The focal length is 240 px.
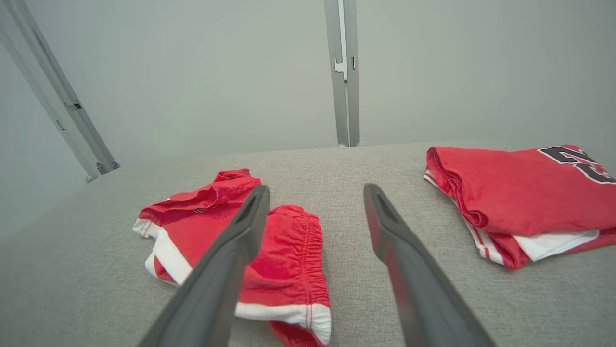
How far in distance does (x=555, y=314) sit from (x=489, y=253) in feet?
0.20

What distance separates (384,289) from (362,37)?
0.64 metres

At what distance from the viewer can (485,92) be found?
64.8cm

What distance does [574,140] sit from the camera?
66.0 centimetres

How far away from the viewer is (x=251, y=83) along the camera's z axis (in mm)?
743

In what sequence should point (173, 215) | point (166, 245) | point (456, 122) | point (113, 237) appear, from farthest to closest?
point (456, 122), point (113, 237), point (173, 215), point (166, 245)

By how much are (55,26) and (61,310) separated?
3.172 feet

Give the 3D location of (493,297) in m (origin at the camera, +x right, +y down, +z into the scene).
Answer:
(0.158, 0.106, 0.196)

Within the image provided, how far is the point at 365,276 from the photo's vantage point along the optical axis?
227mm

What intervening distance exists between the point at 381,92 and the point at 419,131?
0.18 m

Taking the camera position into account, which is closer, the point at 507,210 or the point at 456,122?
the point at 507,210

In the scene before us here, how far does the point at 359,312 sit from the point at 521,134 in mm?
797

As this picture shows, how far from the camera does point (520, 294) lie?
7.61 inches

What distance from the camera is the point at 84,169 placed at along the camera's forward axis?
2.866 feet

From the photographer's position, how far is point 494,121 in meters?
0.68

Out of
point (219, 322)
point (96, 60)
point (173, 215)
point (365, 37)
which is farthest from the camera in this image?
point (96, 60)

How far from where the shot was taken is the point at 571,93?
23.72 inches

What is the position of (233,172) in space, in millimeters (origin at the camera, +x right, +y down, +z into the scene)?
(-109, 1, 351)

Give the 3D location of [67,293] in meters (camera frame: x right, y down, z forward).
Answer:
(-0.284, 0.144, 0.265)

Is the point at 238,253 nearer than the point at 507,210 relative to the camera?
Yes

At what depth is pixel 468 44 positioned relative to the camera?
0.60 metres

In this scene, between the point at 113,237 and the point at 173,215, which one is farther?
the point at 113,237

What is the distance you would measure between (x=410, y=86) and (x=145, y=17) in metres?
0.80
